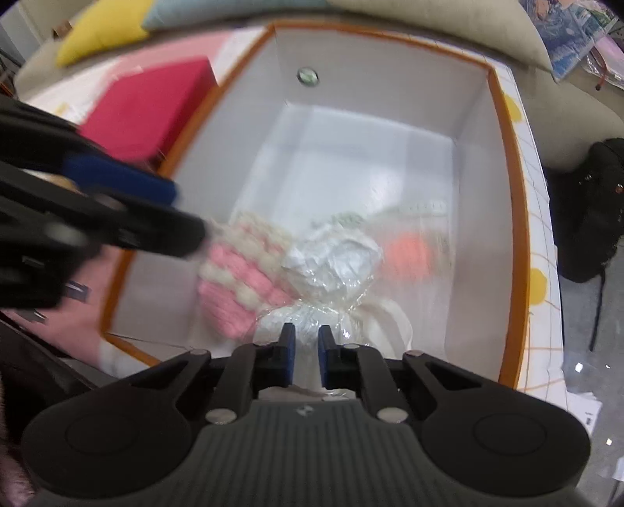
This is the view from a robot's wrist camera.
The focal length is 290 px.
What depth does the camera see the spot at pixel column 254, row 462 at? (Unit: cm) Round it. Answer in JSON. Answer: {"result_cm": 4}
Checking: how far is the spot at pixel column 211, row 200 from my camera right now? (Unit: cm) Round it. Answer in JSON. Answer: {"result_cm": 22}
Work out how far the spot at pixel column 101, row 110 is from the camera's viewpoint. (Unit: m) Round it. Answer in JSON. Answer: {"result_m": 0.18}
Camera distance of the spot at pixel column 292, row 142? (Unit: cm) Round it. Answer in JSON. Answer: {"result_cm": 29}
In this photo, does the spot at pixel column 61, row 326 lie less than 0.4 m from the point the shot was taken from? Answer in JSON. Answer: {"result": true}
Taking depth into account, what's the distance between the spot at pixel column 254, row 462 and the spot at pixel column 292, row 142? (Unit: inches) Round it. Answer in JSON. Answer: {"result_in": 12}
